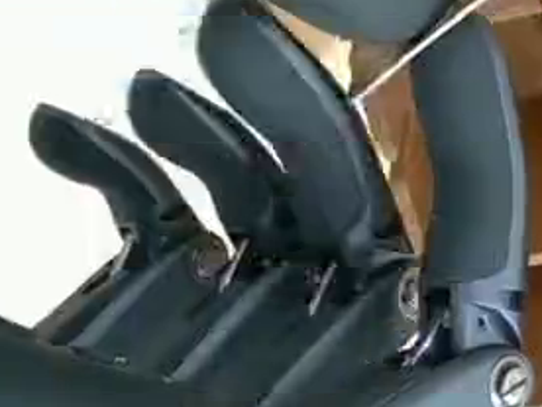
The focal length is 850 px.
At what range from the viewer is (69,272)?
39.9 centimetres

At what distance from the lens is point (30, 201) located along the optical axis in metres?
0.34

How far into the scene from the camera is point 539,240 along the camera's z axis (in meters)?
0.17

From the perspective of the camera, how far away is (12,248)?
383 mm

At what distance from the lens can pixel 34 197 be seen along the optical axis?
1.119ft

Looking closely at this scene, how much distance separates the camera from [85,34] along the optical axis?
0.27 m

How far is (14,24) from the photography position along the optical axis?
27.2cm

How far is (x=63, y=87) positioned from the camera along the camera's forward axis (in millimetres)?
286
